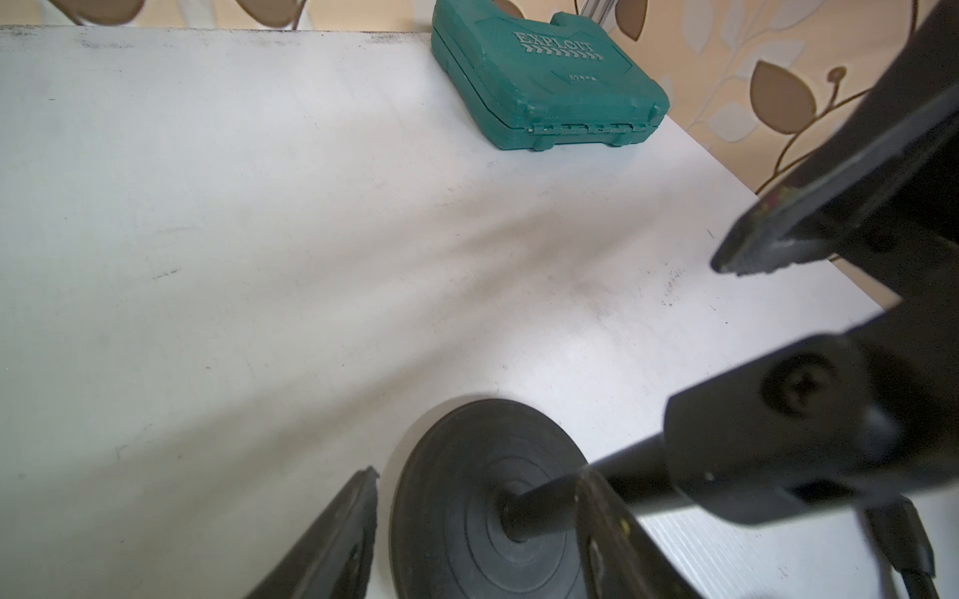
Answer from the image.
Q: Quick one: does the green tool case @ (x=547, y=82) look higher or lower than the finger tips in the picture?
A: higher
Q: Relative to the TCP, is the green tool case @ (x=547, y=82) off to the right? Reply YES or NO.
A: YES
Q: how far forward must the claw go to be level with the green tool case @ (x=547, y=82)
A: 315 mm
